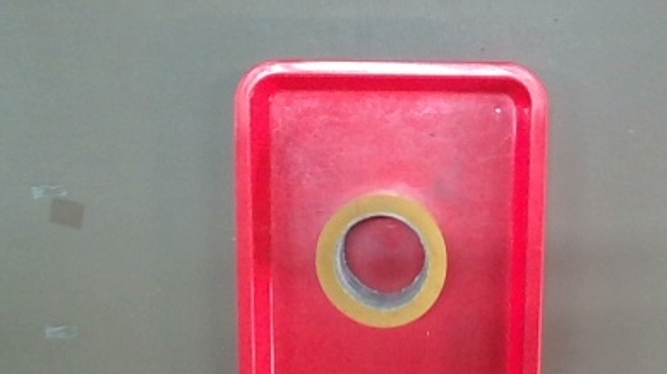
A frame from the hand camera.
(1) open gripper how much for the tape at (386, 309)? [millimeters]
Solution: 112 mm
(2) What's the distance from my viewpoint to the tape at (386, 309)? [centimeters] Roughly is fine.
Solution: 58 cm
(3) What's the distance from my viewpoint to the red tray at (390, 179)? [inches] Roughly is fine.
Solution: 23 in
